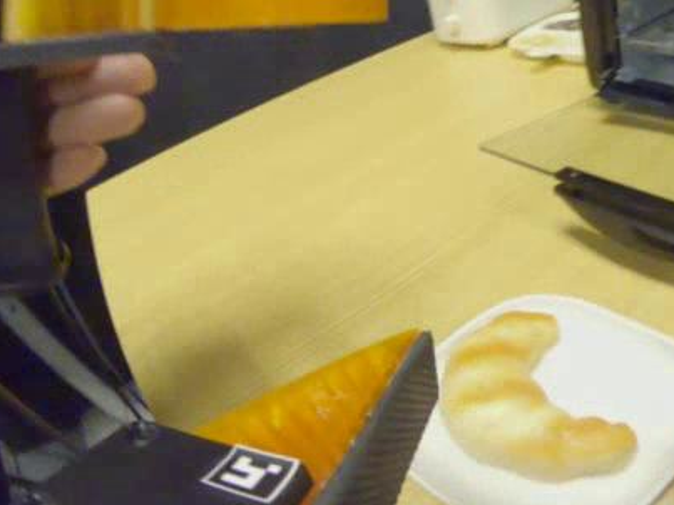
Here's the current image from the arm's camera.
The picture puts the white plate at (624, 370) at a depth of 22.0 cm.
Looking through the camera, the spot at pixel (181, 96) is about 101.9 cm away.
The range from the camera to the spot at pixel (607, 203) is 27.3 cm.
In terms of distance to the camera, between the spot at pixel (572, 330) and the spot at pixel (412, 283) the larger belongs to the spot at pixel (412, 283).
The white plate at (624, 370) and the spot at pixel (181, 345) sit about 28.6 cm from each other.
